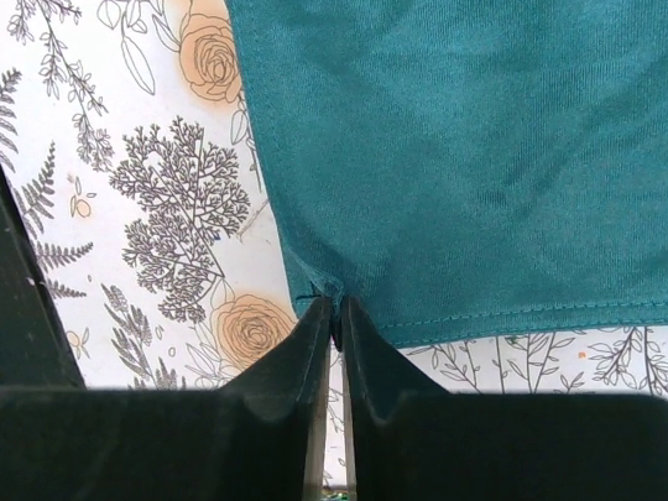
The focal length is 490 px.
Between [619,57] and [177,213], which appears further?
[177,213]

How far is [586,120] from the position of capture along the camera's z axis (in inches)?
5.08

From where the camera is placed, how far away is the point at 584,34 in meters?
0.12

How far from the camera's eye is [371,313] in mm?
167

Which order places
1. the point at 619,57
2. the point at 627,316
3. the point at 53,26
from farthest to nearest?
the point at 53,26
the point at 627,316
the point at 619,57

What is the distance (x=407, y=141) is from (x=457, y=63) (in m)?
0.03

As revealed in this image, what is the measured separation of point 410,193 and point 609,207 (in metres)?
0.06

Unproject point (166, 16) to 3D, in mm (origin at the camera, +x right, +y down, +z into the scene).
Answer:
(-55, -76, 157)

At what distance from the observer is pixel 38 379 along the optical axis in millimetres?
260

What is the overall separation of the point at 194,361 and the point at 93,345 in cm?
5.8

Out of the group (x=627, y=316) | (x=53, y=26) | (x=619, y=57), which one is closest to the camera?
(x=619, y=57)

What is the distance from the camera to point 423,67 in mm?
136

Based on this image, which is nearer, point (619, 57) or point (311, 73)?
point (619, 57)

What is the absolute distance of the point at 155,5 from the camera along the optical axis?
0.16 meters

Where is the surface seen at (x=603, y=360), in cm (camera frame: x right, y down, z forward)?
(8.6, 3.5, 15.3)

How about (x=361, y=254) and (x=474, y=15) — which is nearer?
(x=474, y=15)

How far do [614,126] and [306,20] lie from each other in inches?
3.58

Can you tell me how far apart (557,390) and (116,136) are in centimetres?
18.2

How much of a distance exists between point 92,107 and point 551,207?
164 millimetres

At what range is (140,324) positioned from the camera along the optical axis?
21.7 cm

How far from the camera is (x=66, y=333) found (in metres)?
0.24

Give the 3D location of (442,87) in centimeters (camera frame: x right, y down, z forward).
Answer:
(3.1, -4.6, 13.6)

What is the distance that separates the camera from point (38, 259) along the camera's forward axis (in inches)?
8.77
